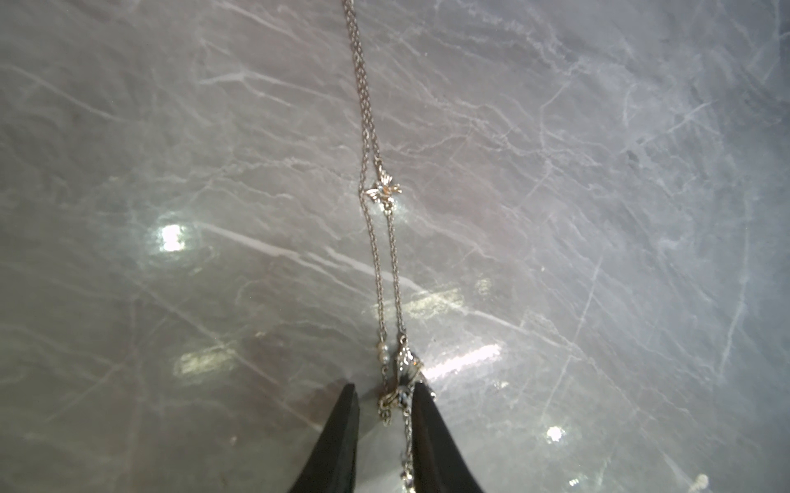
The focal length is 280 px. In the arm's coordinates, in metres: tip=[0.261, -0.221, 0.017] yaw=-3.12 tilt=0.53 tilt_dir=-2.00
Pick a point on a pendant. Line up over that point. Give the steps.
Pendant: pixel (407, 362)
Going straight down, the gripper lands at: (384, 392)
Offset right in the picture ≈ 0.008 m
Offset up in the picture ≈ 0.009 m
Picture right, in the arm's axes = (cos(yaw), sin(yaw)) = (cos(-3.12), sin(-3.12)) = (-1.000, -0.022)
Picture up, in the arm's axes = (-sin(yaw), cos(yaw)) = (0.022, -1.000)
Move = offset right · picture right + offset up · picture up = 0.008 · (-1.000, -0.022) + 0.009 · (0.022, -1.000) = (-0.008, -0.009) m
New position = tip + move = (0.261, -0.221) + (-0.008, -0.009) = (0.253, -0.230) m
Distance to move = √((-0.008)² + (-0.009)²) = 0.012 m
Lined up already (within 0.02 m)? 0.012 < 0.02, so yes
